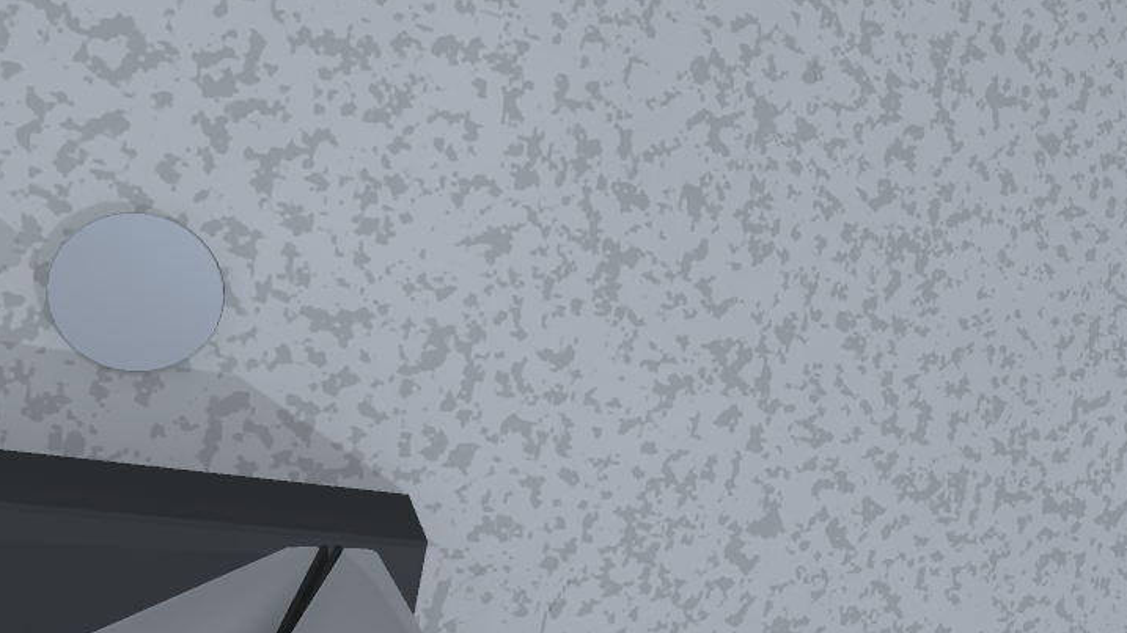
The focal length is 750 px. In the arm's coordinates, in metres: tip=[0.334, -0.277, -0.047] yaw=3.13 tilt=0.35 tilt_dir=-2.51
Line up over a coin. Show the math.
Coin: at (135, 291)
Where the gripper would land: (327, 473)
Offset right in the picture ≈ -0.029 m
Offset up in the picture ≈ 0.031 m
Picture right, in the arm's axes = (cos(yaw), sin(yaw)) = (cos(3.13), sin(3.13)) = (-1.000, 0.012)
Picture up, in the arm's axes = (-sin(yaw), cos(yaw)) = (-0.012, -1.000)
Move = offset right · picture right + offset up · picture up = -0.029 · (-1.000, 0.012) + 0.031 · (-0.012, -1.000) = (0.029, -0.031) m
Target = tip + move = (0.334, -0.277) + (0.029, -0.031) = (0.363, -0.308) m
Distance to move = √(0.029² + (-0.031)²) = 0.042 m
Lined up already (within 0.02 m)? 0.042 ≥ 0.02, so no
